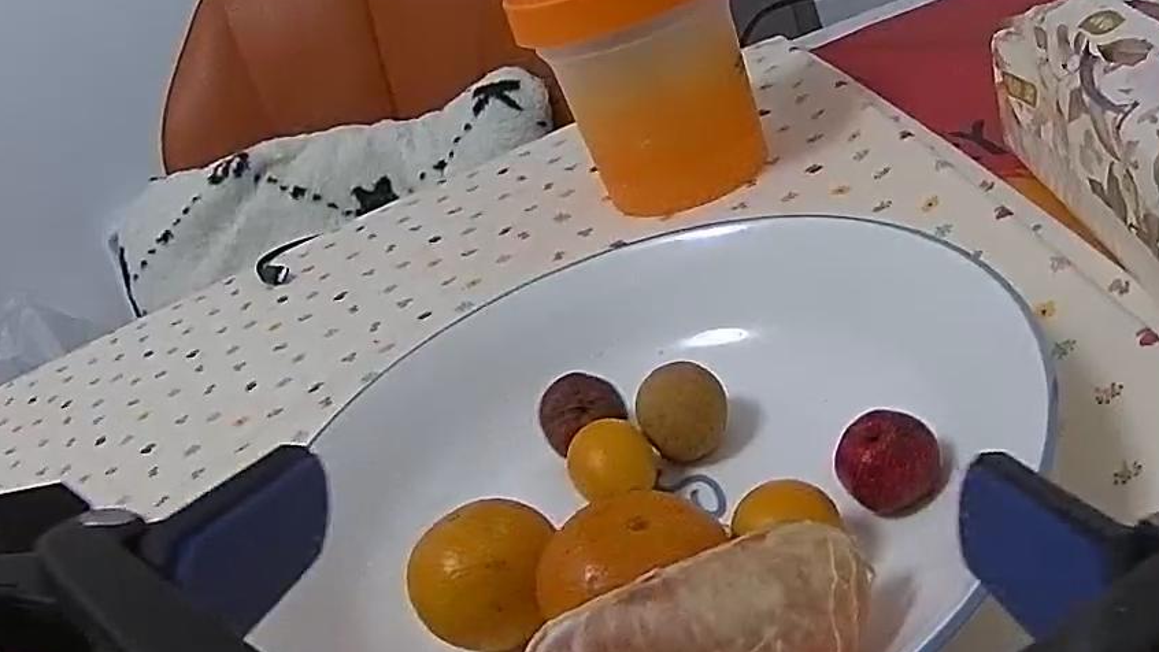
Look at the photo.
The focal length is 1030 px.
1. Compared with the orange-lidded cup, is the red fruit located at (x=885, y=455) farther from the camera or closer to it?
closer
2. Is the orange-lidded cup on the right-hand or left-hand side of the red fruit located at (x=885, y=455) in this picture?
left
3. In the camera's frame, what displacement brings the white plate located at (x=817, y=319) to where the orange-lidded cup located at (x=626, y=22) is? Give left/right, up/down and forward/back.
left 5.5 centimetres, up 10.3 centimetres, forward 10.6 centimetres
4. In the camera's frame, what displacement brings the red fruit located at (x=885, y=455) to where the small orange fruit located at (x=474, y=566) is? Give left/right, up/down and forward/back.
left 9.1 centimetres, down 2.4 centimetres, back 0.4 centimetres
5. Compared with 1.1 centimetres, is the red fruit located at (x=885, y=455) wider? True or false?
true
